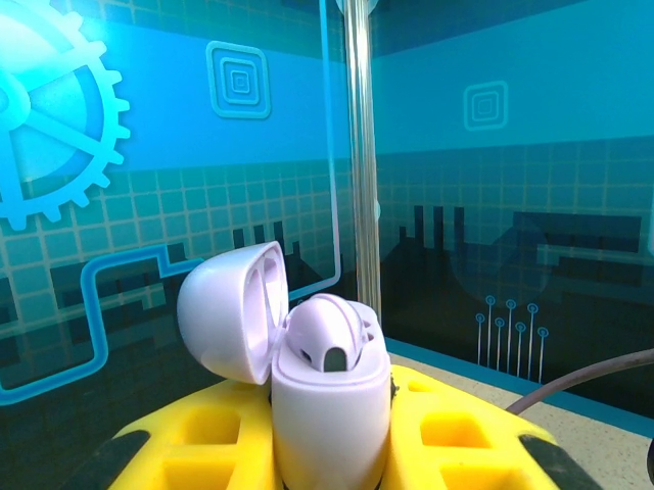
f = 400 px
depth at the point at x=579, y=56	56.5cm
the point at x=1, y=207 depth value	44.6cm
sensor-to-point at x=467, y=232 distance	73.5cm
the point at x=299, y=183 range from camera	76.1cm
